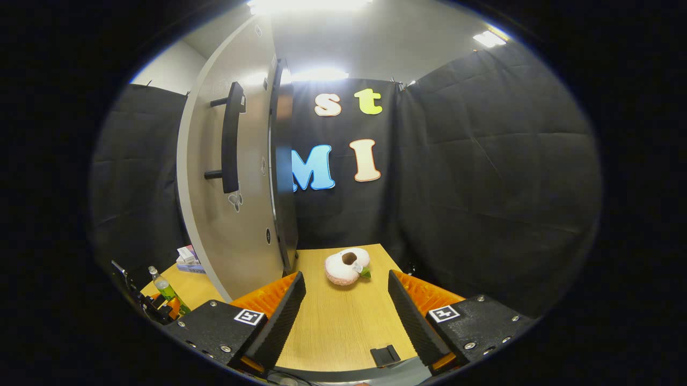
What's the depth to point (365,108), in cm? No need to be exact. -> 104 centimetres.
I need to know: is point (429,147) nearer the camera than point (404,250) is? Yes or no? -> Yes.
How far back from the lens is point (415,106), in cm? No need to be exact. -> 87 centimetres.
